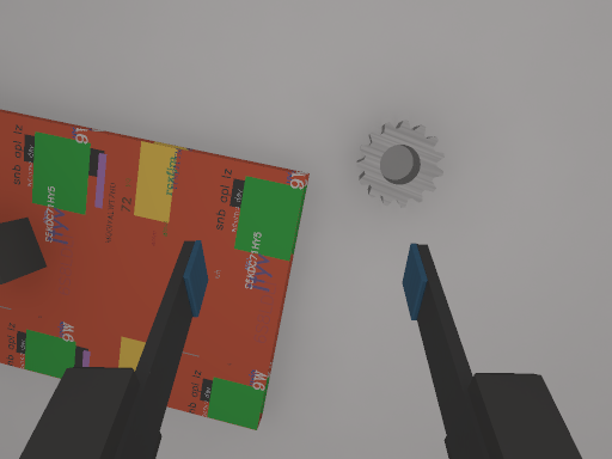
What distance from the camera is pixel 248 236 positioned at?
0.185 m

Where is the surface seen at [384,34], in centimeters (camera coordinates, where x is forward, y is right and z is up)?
(17.3, 3.3, 8.2)

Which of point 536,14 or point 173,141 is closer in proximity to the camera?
point 536,14

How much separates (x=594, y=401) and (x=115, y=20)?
11.03 inches

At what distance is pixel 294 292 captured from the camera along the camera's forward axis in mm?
201

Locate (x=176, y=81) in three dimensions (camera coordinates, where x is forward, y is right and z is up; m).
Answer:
(0.188, -0.059, 0.067)

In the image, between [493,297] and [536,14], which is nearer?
[536,14]

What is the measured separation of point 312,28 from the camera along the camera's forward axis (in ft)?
0.577

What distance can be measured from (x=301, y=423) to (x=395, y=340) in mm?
67

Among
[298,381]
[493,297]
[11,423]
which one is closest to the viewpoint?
[493,297]

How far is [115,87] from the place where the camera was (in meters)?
0.192

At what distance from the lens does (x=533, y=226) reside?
181 millimetres

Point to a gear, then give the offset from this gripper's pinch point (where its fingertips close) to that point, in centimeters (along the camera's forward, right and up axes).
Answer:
(420,165), offset (3.5, 4.4, 3.5)

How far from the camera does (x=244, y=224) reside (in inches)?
7.25

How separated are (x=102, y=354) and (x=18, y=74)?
0.462 feet

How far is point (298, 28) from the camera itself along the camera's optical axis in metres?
0.177

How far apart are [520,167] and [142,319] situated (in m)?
0.186

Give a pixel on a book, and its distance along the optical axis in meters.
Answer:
(128, 254), 0.194 meters

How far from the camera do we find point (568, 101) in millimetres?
169
